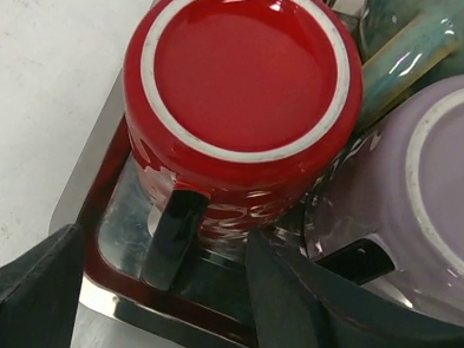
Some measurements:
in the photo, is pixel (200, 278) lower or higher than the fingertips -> lower
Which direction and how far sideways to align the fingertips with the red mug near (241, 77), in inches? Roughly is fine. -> 1 in right
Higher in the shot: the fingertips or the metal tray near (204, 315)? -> the fingertips
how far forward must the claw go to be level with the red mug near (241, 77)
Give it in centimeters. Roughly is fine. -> 4 cm
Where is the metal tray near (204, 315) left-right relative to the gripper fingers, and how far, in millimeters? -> 17 mm right
